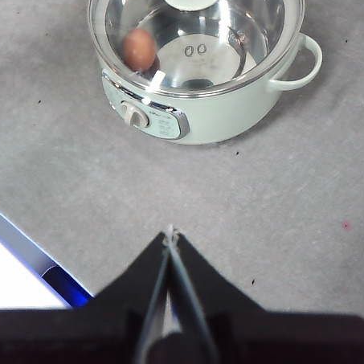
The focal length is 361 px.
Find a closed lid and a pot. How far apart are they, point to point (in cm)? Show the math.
Closed lid: at (248, 18), depth ≈ 47.2 cm
Pot: at (215, 114), depth ≈ 39.8 cm
Difference across the image ≈ 14.4 cm
Depth difference = 47.2 - 39.8 = 7.4 cm
Straight-line distance = √(difference across the image² + depth difference²) = √(14.4² + 7.4²) = 16.2 cm
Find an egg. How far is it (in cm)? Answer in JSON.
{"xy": [141, 48], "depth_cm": 46.8}
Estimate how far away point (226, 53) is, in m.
0.511
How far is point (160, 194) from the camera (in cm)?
47.4
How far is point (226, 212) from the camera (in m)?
0.459
